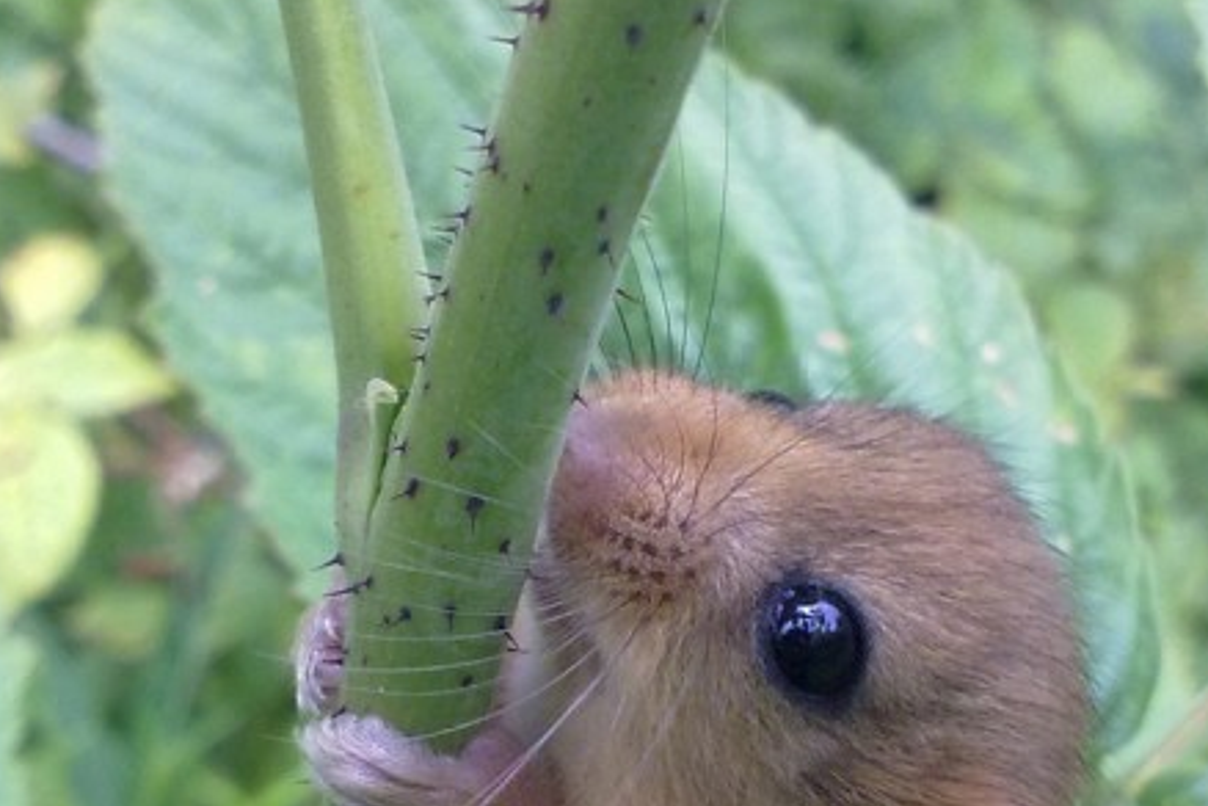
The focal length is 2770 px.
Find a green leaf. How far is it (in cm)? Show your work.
Position in the image: (704, 260)
Edge pixels: (100, 95), (1110, 467)
Apparent size = sqrt((1110 - 100)**2 + (467 - 95)**2) = 1076 px
Actual size ~ 4.8 cm
Distance = focal length * actual size / apparent size = 2770 * 4.8 / 1076 = 12.4 cm
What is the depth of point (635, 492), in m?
0.103
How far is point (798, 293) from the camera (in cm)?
12.4
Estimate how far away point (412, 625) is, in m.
0.084
